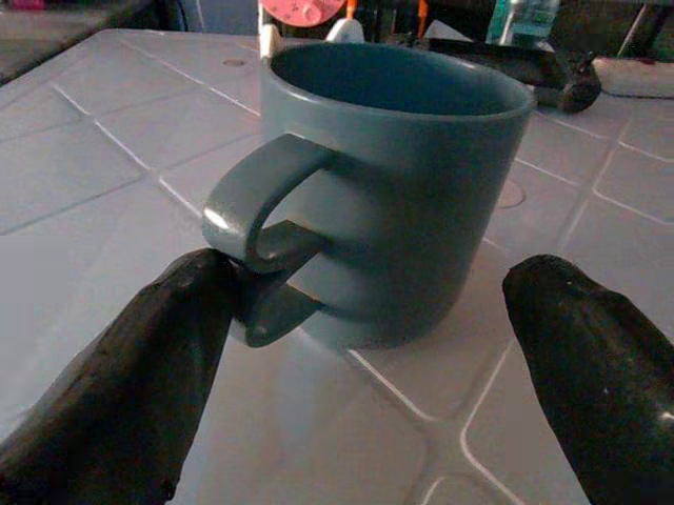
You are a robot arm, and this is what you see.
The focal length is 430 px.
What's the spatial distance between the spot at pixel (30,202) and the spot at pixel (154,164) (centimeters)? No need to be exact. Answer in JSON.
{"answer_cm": 6}
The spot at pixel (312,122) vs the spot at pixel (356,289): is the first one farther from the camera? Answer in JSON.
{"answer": false}
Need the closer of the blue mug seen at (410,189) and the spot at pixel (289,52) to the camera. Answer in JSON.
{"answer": "blue mug seen at (410,189)"}
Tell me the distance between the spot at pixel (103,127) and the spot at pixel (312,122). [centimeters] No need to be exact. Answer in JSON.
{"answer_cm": 23}
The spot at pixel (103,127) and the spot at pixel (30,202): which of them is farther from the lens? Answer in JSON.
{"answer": "spot at pixel (103,127)"}
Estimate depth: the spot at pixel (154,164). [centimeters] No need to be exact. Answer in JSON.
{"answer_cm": 24}
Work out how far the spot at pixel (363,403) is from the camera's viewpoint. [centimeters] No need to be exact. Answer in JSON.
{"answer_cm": 13}
